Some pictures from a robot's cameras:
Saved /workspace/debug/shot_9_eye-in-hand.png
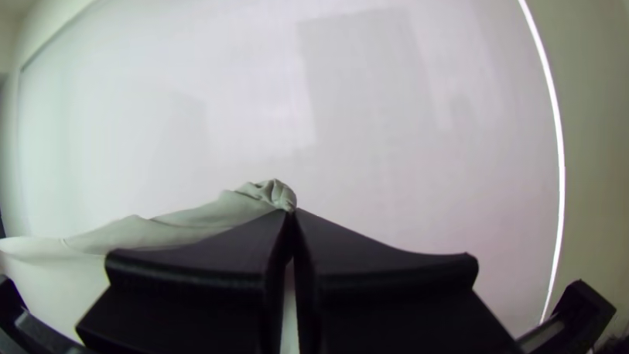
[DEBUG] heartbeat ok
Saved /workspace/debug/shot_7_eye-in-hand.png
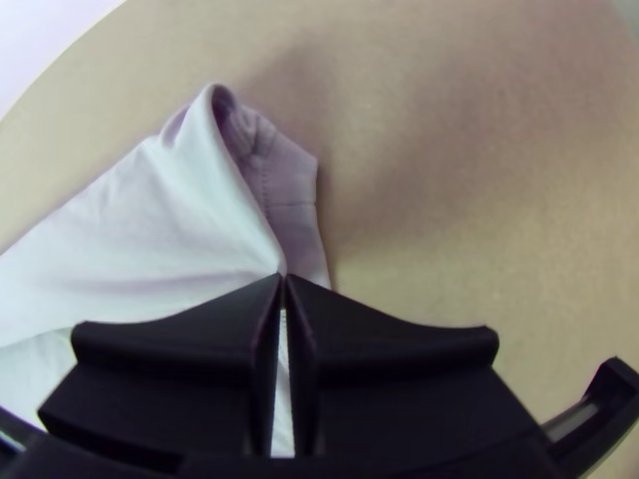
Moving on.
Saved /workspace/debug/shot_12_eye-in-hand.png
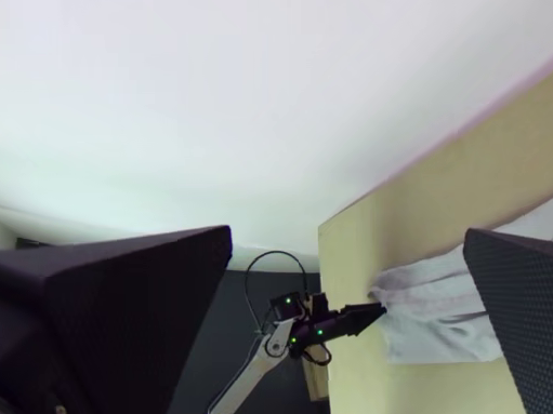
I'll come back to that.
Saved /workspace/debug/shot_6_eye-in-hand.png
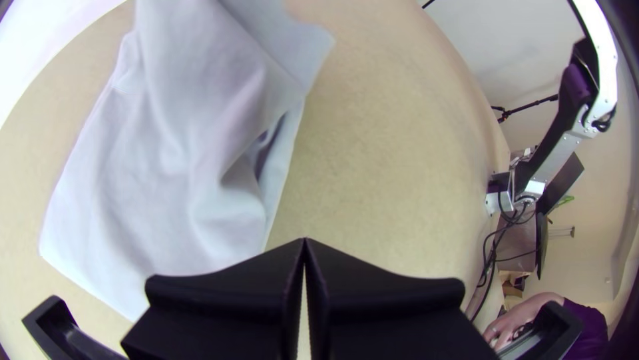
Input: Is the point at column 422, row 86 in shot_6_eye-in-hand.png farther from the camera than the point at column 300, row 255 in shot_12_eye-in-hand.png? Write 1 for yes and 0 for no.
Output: 0
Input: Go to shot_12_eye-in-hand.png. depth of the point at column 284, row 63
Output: Roughly 44.8 cm
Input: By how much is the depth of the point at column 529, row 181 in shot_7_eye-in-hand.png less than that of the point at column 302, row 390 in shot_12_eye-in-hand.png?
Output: 172.3 cm
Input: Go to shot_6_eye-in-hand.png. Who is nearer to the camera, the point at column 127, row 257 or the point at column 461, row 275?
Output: The point at column 127, row 257
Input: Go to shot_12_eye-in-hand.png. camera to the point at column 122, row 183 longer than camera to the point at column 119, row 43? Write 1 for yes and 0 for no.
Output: 1
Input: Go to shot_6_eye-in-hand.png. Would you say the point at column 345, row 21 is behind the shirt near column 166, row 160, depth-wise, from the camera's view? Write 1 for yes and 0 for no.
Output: 1
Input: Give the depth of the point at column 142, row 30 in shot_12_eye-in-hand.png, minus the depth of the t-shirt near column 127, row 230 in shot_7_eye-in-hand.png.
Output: 26.0 cm
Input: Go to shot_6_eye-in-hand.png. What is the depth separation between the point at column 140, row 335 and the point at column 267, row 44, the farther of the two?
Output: Roughly 20.1 cm
